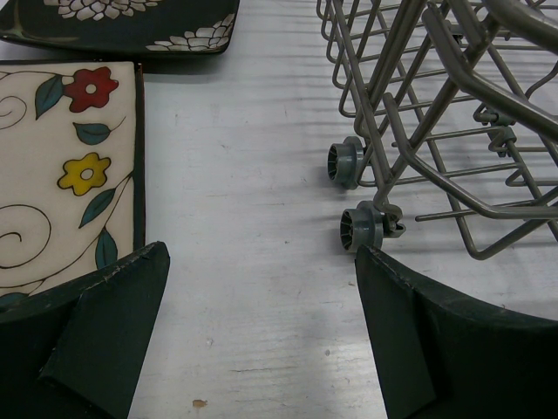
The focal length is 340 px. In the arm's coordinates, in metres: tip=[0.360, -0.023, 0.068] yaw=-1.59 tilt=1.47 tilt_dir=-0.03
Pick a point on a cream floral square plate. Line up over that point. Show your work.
Cream floral square plate: pixel (72, 196)
Spot straight below the gripper: (253, 298)
Offset right in the image ≈ -0.116 m
Offset up in the image ≈ 0.057 m
Image right, in the arm's axes = (cos(yaw), sin(yaw)) = (cos(-1.59), sin(-1.59)) = (-0.019, -1.000)
Image up, in the arm's axes = (-sin(yaw), cos(yaw)) = (1.000, -0.019)
Move = offset right × image right + offset up × image up = -0.116 × (-0.019, -1.000) + 0.057 × (1.000, -0.019) = (0.059, 0.115) m
Target = tip + move = (0.360, -0.023) + (0.059, 0.115) = (0.419, 0.092) m
Distance to move = √(0.059² + 0.115²) = 0.129 m
Lined up to begin with (within 0.02 m)? 0.129 ≥ 0.02, so no
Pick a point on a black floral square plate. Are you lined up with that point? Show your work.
Black floral square plate: pixel (136, 28)
Spot straight below the gripper: (253, 298)
Offset right in the image ≈ -0.117 m
Offset up in the image ≈ 0.242 m
Image right, in the arm's axes = (cos(yaw), sin(yaw)) = (cos(-1.59), sin(-1.59)) = (-0.019, -1.000)
Image up, in the arm's axes = (-sin(yaw), cos(yaw)) = (1.000, -0.019)
Move = offset right × image right + offset up × image up = -0.117 × (-0.019, -1.000) + 0.242 × (1.000, -0.019) = (0.244, 0.112) m
Target = tip + move = (0.360, -0.023) + (0.244, 0.112) = (0.604, 0.089) m
Distance to move = √(0.244² + 0.112²) = 0.268 m
Lined up (within 0.02 m)? 0.268 ≥ 0.02, so no
